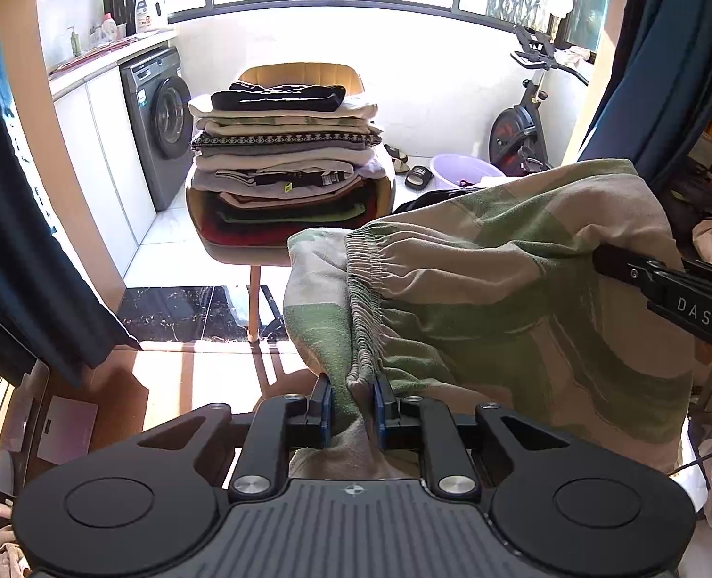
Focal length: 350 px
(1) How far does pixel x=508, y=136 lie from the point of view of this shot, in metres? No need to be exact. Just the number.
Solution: 1.79
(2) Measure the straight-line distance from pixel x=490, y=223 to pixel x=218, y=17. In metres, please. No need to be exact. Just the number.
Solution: 2.22
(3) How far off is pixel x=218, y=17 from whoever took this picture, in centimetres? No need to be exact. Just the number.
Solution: 149
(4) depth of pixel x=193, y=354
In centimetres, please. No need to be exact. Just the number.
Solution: 108
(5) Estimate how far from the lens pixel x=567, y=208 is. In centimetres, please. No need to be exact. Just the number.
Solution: 18
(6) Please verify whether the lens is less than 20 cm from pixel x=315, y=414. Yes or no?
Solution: yes
